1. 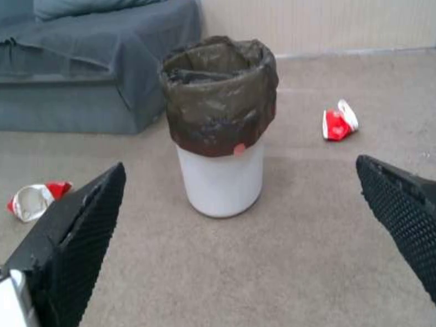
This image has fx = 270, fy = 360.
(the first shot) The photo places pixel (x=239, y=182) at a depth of 0.652 meters.
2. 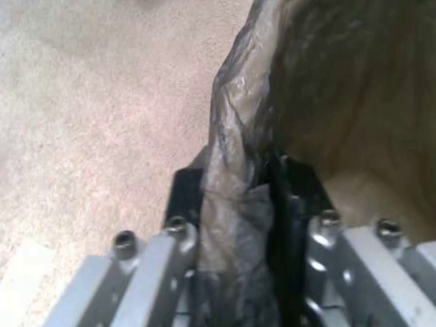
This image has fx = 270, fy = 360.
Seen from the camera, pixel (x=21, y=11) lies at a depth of 0.488 meters.
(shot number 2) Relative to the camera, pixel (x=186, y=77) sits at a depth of 0.421 meters.
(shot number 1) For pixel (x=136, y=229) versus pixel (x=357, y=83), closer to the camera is pixel (x=136, y=229).
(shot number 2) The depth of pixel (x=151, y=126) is 0.392 meters.
